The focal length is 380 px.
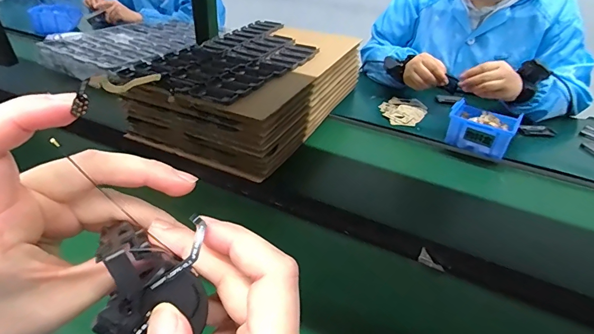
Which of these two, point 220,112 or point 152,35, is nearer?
point 220,112

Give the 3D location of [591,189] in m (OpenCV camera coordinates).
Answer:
(0.538, 0.042, 0.698)

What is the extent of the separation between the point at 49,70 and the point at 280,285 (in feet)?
3.641

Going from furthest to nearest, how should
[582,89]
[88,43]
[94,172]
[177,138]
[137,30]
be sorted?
[137,30]
[88,43]
[582,89]
[177,138]
[94,172]

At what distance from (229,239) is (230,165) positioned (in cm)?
49.9

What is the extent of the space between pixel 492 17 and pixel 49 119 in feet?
3.599

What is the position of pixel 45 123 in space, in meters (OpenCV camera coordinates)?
(-0.098, -0.017, 0.148)

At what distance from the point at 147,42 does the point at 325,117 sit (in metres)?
0.649

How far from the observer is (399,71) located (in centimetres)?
92.4

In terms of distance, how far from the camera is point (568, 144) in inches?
33.14

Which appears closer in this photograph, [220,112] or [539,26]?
[220,112]

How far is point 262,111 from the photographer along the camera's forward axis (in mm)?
590

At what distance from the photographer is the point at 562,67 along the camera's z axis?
3.114 ft

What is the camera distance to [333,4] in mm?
2465

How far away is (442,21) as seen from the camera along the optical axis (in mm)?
1050

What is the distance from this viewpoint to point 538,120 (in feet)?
2.944

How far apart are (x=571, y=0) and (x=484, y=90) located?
0.369m

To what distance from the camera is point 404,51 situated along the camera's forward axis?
990 millimetres

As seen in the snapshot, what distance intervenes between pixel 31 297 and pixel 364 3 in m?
2.518

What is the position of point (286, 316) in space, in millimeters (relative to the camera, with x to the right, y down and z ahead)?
(-4, 56, 143)

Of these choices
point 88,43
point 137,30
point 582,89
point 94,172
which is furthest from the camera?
point 137,30

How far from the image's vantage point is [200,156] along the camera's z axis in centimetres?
67.2

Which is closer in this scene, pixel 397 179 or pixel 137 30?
pixel 397 179
